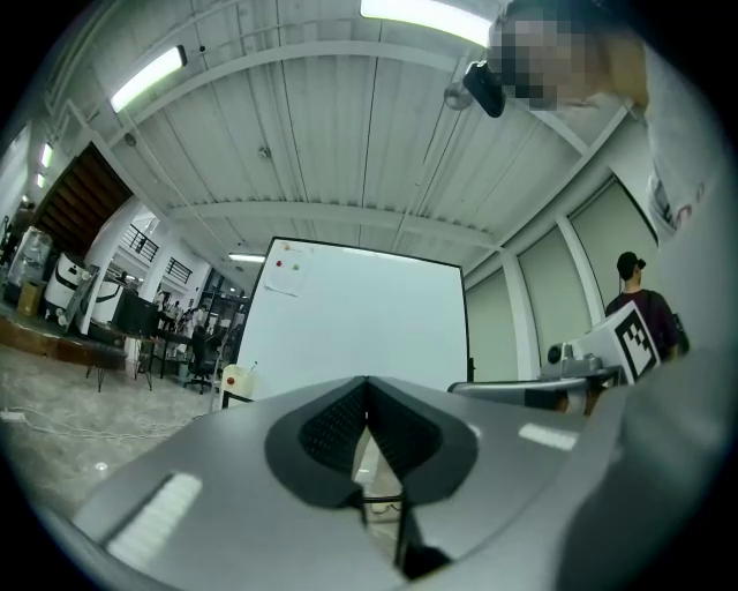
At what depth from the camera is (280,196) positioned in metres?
1.938

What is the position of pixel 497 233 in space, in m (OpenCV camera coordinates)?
(1.793, -0.853, 2.027)

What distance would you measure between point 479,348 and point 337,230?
2941 mm

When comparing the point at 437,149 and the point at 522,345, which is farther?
the point at 522,345

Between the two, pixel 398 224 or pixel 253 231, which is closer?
pixel 398 224

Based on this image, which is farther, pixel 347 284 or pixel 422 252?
pixel 422 252

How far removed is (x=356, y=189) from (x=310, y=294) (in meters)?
1.568

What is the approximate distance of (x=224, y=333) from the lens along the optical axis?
3.894 meters

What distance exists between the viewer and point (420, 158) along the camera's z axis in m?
1.388

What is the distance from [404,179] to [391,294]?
1.460 m

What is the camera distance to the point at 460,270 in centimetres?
101.6

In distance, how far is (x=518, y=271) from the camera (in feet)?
6.290

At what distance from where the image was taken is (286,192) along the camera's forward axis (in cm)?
186.4

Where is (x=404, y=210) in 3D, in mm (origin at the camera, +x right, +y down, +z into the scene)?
(446, -1059, 2037)

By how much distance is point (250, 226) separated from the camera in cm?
245.6

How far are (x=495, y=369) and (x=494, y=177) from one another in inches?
99.90

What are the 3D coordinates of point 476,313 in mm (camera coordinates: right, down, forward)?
(1865, 319, 2714)

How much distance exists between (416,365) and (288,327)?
0.632 metres

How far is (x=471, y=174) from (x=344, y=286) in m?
1.780

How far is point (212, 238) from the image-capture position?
266.0 centimetres

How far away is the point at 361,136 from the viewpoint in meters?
1.248

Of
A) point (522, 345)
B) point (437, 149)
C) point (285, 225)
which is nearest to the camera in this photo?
point (437, 149)

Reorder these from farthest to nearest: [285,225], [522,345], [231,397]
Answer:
[285,225] → [522,345] → [231,397]
